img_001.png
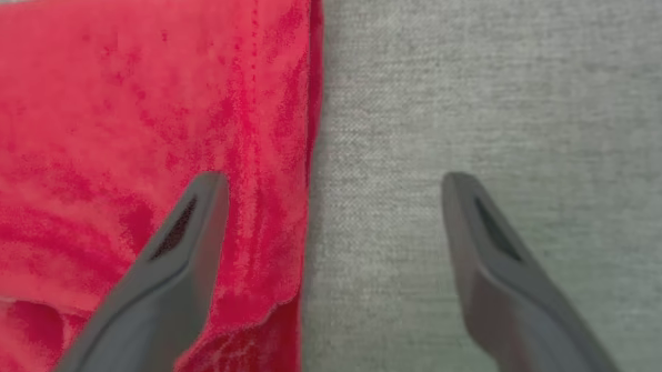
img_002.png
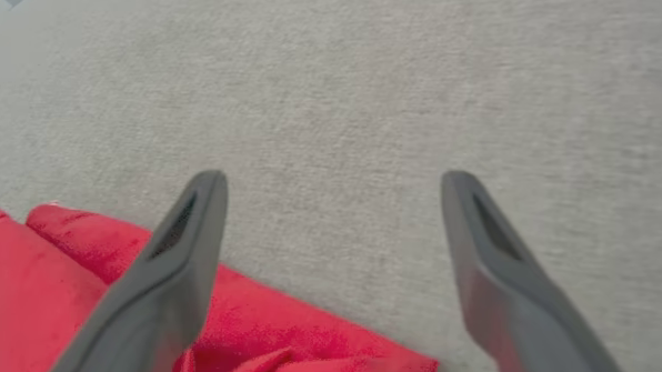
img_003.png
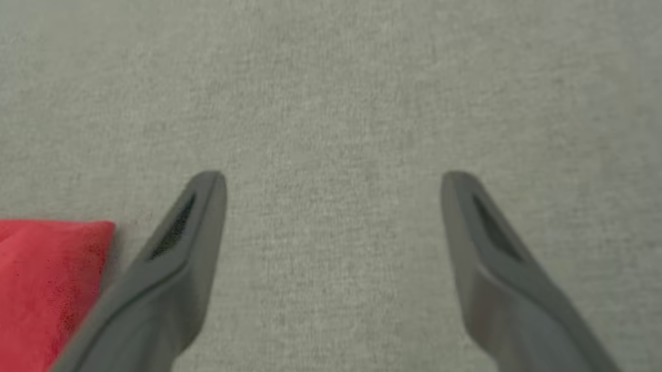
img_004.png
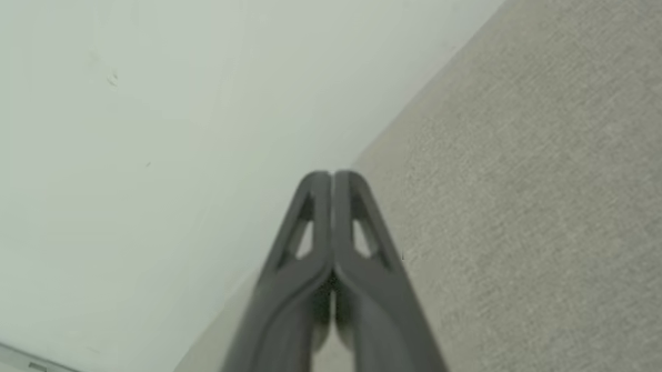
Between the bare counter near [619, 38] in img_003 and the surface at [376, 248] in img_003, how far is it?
12.8 centimeters
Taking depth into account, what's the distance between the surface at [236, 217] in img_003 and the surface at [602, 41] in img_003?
16.1 centimeters
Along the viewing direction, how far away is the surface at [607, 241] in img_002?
17.3 centimeters
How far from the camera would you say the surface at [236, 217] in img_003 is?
21.6 centimeters
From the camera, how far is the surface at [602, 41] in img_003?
21.2 centimeters
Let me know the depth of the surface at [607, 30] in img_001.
13.2 centimeters
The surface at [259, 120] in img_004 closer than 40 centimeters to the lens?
No
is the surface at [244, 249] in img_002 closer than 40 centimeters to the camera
Yes
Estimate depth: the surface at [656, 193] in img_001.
12.7 centimeters
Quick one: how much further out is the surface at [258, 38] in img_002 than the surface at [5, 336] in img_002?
12.5 centimeters
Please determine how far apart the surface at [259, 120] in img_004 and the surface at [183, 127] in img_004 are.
10.2 centimeters
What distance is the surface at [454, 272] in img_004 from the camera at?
29.0 centimeters
